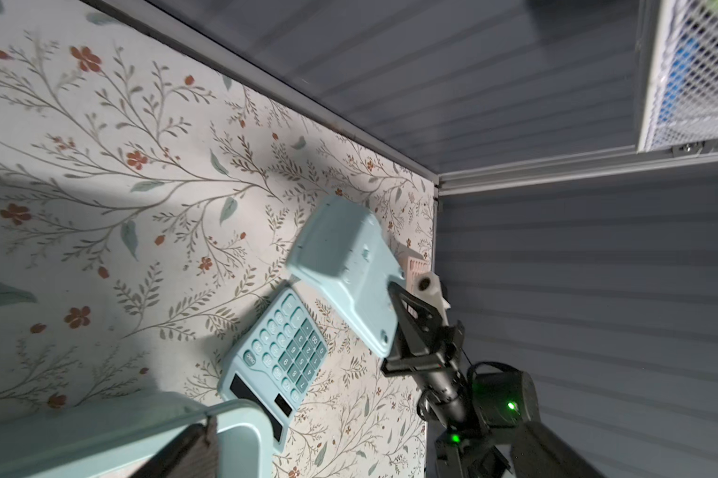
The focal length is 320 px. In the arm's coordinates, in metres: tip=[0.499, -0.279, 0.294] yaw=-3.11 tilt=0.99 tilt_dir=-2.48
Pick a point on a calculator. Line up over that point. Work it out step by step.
Calculator: at (271, 366)
Spot straight below the gripper: (109, 334)
Error right in the image ≈ 0.147 m
Error up in the image ≈ -0.053 m
Image right, in the arm's axes = (cos(yaw), sin(yaw)) = (cos(-3.11), sin(-3.11)) = (-1.000, -0.032)
Image up, in the arm's axes = (-sin(yaw), cos(yaw)) = (0.032, -1.000)
Move = error right × image right + error up × image up = 0.147 × (-1.000, -0.032) + (-0.053) × (0.032, -1.000) = (-0.149, 0.048) m
Goal = tip + move = (0.499, -0.279) + (-0.149, 0.048) = (0.350, -0.231) m
Length of the move = √((-0.149)² + 0.048²) = 0.157 m
Lined up before the move (within 0.02 m)? 0.157 ≥ 0.02, so no
